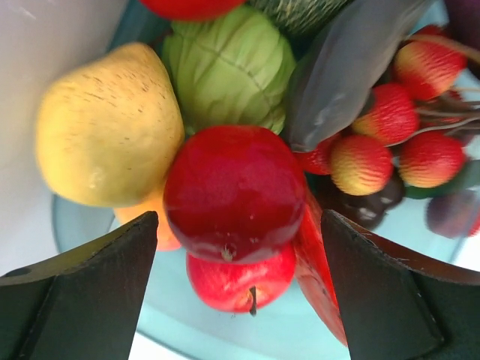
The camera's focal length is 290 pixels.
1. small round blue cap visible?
No
2. how far the green cabbage from gripper fingers
Roughly is fine. Write "skip" for anything that's not in the picture.
0.08m
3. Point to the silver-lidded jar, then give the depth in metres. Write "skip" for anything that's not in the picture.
skip
4. Point to a red apple. Write "skip" for anything that's not in the picture.
(240, 280)
5. Find a dark aubergine. Give the pixel, then the depth in metres. Write "skip" for anything that's not in the picture.
(346, 67), 0.15m
6. Quick one: fingertip distance to the yellow pear? Roughly is fine. Write "skip" for anything that's not in the picture.
0.07m
